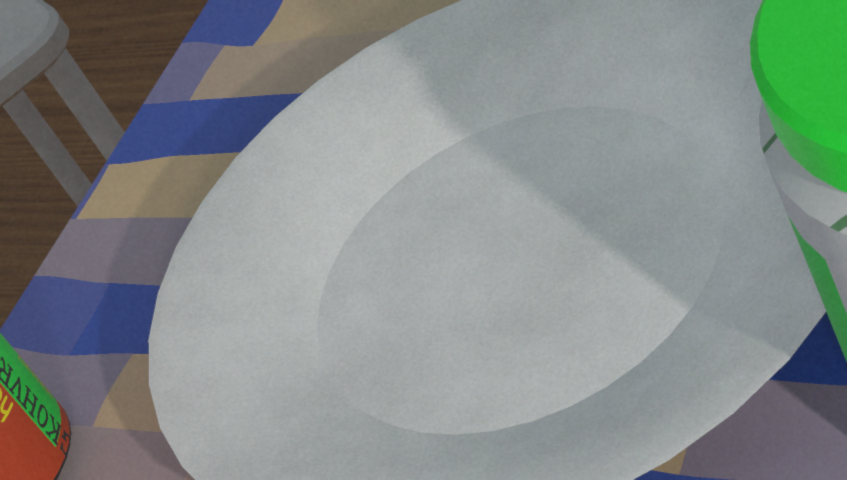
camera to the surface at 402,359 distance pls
472 millimeters

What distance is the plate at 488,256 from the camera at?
485 millimeters

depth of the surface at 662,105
496 millimeters

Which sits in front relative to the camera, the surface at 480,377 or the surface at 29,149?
the surface at 480,377

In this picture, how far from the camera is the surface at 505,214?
494 millimeters

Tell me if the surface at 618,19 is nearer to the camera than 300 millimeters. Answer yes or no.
no

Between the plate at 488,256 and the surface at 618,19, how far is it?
80 millimeters

